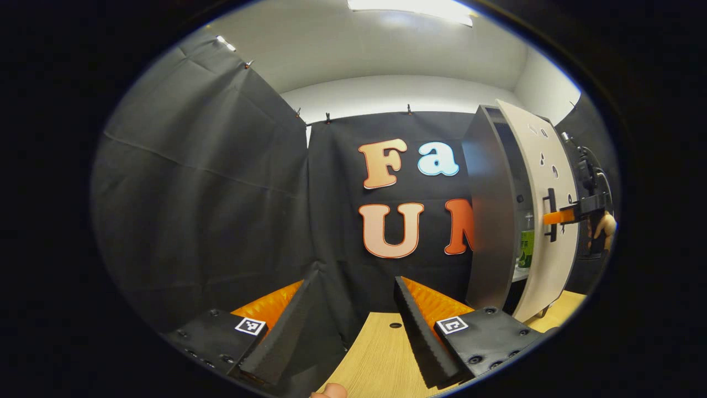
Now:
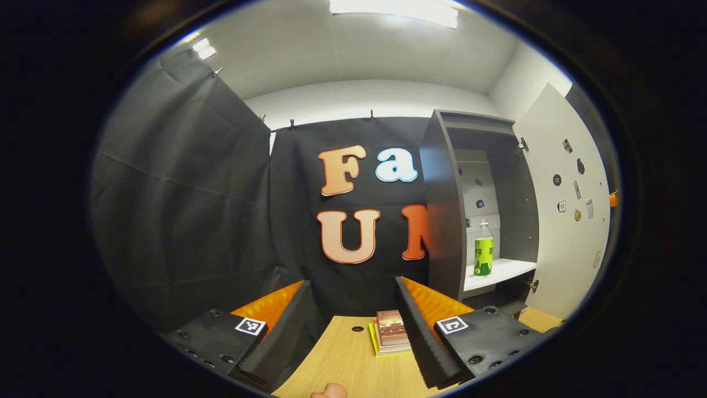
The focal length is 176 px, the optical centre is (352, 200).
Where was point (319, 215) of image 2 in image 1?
[361, 209]
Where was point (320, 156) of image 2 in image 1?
[360, 149]
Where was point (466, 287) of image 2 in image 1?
[514, 279]
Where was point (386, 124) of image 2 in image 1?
[425, 118]
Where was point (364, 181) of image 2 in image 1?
[407, 174]
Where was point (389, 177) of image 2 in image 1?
[431, 171]
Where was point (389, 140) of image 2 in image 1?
[429, 134]
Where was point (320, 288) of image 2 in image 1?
[357, 284]
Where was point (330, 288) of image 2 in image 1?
[369, 283]
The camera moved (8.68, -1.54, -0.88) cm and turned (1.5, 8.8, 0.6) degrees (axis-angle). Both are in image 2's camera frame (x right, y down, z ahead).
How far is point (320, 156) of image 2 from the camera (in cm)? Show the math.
Match in image 1: (360, 149)
Lens distortion: too large to triangulate
Depth by eye ≈ 103.5 cm
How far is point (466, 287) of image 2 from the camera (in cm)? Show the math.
Match in image 1: (514, 279)
Lens distortion: too large to triangulate
Depth by eye ≈ 36.4 cm
